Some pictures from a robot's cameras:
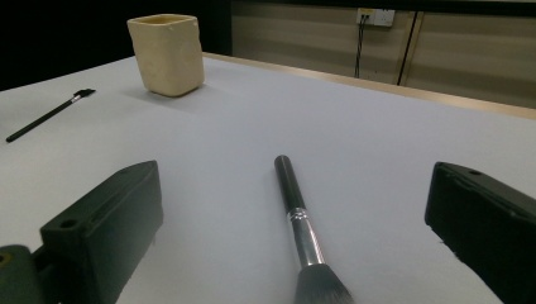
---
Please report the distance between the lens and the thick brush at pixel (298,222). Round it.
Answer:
0.20m
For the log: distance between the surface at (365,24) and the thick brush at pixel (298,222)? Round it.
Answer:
1.43m
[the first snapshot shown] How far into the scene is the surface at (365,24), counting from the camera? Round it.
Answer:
1.37m
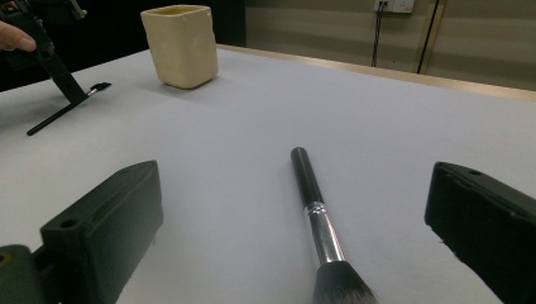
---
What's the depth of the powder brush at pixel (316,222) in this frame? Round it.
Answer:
0.19m
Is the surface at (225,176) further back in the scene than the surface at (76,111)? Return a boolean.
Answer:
false
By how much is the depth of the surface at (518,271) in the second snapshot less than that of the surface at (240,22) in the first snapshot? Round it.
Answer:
1.63m
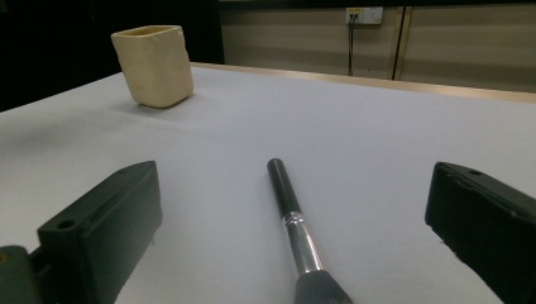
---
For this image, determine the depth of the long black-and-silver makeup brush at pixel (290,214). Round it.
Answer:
0.20m
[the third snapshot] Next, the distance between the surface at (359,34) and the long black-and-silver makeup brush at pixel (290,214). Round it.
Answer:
1.43m
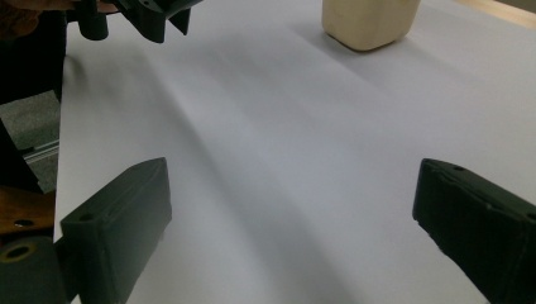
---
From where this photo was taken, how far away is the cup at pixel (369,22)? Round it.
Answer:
0.27m
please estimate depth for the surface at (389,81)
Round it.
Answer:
0.26m
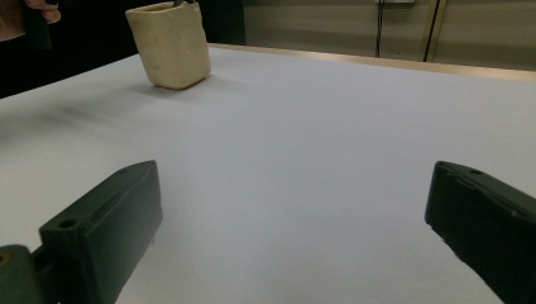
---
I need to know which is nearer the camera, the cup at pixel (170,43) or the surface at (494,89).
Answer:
the surface at (494,89)
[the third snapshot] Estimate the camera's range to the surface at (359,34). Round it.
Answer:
1.39m
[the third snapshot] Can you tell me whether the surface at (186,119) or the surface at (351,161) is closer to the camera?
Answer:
the surface at (351,161)
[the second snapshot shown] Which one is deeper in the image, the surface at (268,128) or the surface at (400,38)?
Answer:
the surface at (400,38)
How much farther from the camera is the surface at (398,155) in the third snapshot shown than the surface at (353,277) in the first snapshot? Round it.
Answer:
0.09m
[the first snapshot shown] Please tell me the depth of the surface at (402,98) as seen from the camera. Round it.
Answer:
0.42m
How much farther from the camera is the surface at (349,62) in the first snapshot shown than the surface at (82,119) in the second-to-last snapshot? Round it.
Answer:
1.24m
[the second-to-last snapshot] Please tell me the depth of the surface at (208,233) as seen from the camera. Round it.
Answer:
0.17m
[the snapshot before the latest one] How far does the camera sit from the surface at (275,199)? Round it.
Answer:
0.19m
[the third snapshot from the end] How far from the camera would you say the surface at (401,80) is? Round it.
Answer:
1.44m
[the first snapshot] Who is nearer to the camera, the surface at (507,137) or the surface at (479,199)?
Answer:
the surface at (479,199)
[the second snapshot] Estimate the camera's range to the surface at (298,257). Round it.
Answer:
0.18m
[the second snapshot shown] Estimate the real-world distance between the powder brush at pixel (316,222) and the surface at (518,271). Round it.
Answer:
0.13m
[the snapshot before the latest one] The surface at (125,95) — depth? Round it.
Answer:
0.28m
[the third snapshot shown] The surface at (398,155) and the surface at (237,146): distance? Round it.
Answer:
0.17m
